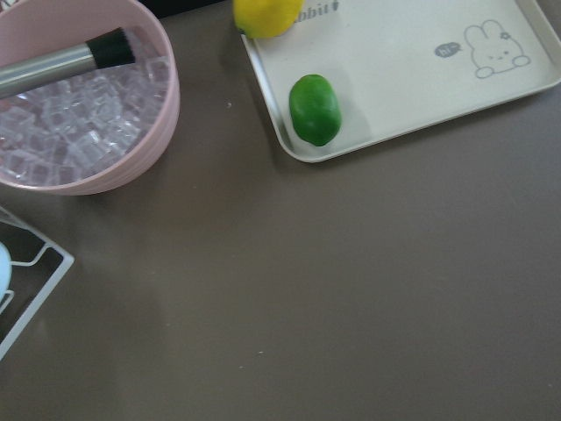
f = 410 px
[request] Which of the point at (426, 325) and the point at (206, 94) is at the front, depth-wise?
[reply] The point at (426, 325)
[request] Can you see whether the point at (373, 72) or the point at (9, 164) is farther from the camera?
[reply] The point at (373, 72)
[request] camera to the point at (301, 157) distance pls
A rough figure will do. Write numbers in words.
[reply] Forty-one centimetres
[request] I want to know how far the point at (184, 304) is from the camera. A rough figure will do. Write numbers in words.
[reply] Thirty-nine centimetres
